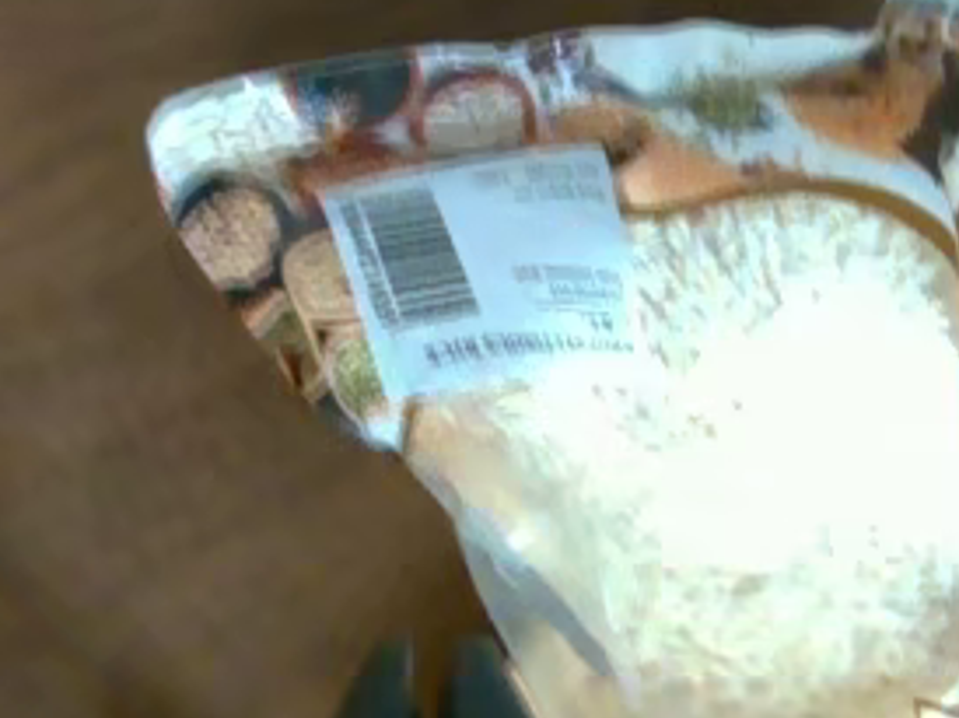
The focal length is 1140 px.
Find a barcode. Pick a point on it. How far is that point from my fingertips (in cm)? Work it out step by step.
Where the fingertips would meet: at (429, 701), depth ~ 9.5 cm
Barcode: at (404, 243), depth ~ 16.6 cm
Forward = object depth - fingertip depth = 16.6 - 9.5 = 7.1 cm
Right of the fingertips ~ -0.4 cm
Down from the fingertips ~ -4.2 cm
Straight-line distance = sqrt(forward**2 + right**2 + down**2) = sqrt(7.1**2 + (-0.4)**2 + (-4.2)**2) = 8.3 cm
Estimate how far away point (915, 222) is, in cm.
18.4
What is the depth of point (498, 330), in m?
0.168
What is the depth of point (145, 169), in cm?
19.4
